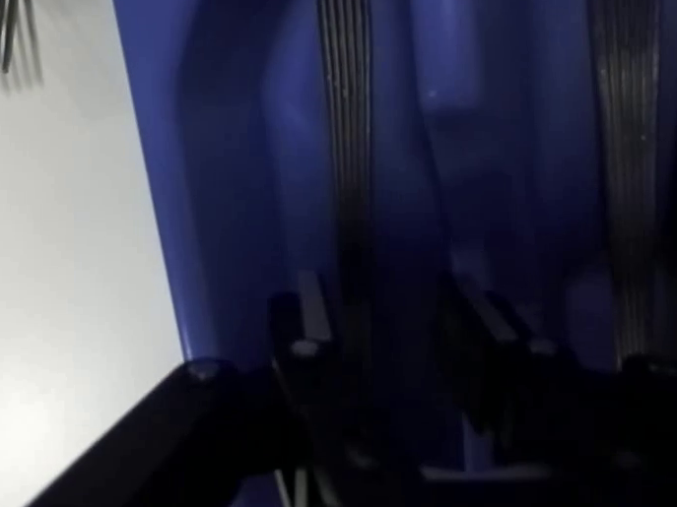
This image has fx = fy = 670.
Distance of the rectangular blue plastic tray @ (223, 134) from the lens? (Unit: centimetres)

17.0 cm

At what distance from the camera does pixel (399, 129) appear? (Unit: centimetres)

17.7 cm

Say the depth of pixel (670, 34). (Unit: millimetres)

156 mm

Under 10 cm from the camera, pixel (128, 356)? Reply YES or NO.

NO

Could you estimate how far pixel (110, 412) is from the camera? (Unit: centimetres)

25.0 cm

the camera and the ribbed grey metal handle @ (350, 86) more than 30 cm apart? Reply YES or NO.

NO

